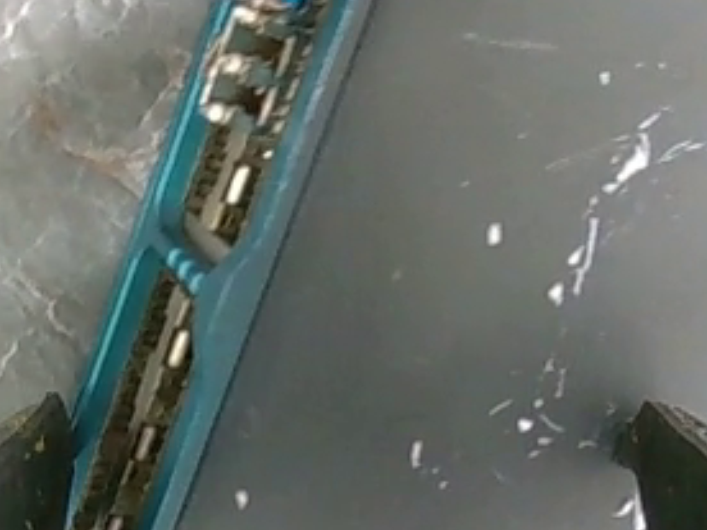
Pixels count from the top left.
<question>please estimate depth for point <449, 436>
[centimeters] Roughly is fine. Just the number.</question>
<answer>14</answer>
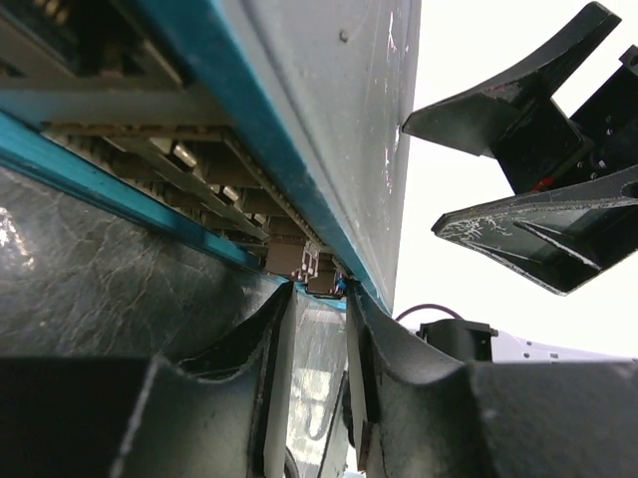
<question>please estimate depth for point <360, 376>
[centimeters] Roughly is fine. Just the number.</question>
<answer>9</answer>
